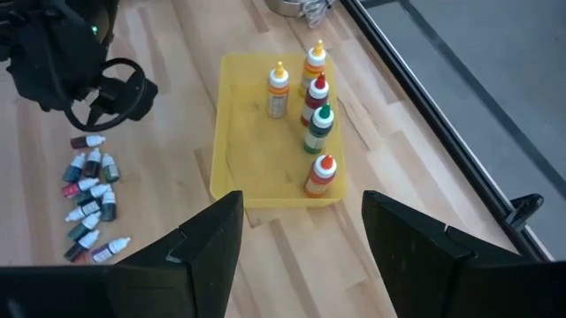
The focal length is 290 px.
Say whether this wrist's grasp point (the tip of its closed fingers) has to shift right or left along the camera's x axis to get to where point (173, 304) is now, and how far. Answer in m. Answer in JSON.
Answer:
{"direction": "left", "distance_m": 0.029}

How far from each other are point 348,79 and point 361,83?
0.027 meters

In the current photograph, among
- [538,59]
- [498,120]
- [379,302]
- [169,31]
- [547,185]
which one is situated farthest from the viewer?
[538,59]

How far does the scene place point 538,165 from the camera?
4.797 feet

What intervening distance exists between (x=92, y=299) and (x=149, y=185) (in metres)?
0.445

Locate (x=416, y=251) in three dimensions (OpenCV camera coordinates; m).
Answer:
(0.036, 0.025, 0.075)

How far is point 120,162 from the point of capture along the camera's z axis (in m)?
0.455

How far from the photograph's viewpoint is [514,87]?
1.663 metres

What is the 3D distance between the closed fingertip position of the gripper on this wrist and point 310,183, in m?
0.297

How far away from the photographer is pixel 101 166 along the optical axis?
0.445 metres

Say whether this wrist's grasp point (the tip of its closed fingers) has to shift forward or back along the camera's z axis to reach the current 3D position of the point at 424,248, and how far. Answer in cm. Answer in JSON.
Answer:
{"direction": "back", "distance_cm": 3.7}

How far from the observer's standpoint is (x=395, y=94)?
54.0 cm

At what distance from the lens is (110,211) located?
40.9 centimetres

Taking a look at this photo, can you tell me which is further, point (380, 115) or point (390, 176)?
point (380, 115)

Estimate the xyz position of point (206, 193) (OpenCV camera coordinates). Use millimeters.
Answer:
(-115, 57, 443)

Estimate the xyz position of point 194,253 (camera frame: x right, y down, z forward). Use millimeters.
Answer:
(-19, 21, 61)

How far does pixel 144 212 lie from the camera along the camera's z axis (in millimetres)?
425

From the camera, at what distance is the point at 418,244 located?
2.92 inches

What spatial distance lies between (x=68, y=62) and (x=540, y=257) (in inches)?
25.23

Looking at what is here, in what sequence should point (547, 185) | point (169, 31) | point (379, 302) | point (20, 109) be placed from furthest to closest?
point (547, 185), point (169, 31), point (20, 109), point (379, 302)

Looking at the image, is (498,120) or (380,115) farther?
(498,120)

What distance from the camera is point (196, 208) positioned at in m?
0.432

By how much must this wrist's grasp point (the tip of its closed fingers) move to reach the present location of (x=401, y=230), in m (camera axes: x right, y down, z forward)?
(0.024, 0.003, -0.028)

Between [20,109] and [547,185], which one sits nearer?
[20,109]

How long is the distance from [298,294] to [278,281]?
33mm

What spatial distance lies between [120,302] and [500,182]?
177.7 cm

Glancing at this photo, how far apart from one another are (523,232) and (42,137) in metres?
0.765
